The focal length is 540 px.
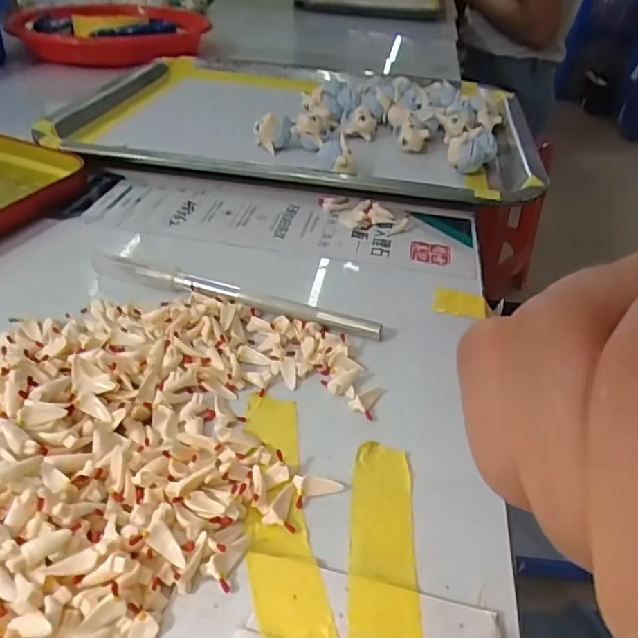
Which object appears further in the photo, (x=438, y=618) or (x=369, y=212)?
(x=369, y=212)

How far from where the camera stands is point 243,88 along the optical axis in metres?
0.522

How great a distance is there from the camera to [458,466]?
0.626ft

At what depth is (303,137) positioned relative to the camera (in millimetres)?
393

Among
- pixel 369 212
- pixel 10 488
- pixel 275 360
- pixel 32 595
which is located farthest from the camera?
pixel 369 212

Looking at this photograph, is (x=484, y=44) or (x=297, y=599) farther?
(x=484, y=44)

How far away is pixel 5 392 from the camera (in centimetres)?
18.5

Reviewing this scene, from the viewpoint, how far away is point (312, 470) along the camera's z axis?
18.8 centimetres

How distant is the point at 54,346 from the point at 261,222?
151 millimetres

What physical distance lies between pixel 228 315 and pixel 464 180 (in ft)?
0.768

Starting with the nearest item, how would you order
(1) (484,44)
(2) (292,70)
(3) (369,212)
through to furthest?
(3) (369,212), (2) (292,70), (1) (484,44)

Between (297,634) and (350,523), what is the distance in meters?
0.038

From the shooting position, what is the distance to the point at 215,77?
0.547m

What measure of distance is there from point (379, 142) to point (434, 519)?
0.319m

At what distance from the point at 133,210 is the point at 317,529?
23.7 centimetres

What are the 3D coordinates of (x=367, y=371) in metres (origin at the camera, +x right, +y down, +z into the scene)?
(0.020, 0.022, 0.228)

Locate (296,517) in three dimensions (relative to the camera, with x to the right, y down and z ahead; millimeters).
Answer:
(-7, 63, 172)

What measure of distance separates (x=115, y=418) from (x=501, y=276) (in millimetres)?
1431

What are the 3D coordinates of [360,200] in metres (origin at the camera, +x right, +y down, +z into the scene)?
(0.027, -0.076, 0.346)

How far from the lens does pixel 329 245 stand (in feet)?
1.013

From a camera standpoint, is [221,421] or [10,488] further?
[221,421]

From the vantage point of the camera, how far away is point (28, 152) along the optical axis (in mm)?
360

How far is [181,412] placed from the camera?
0.659 feet
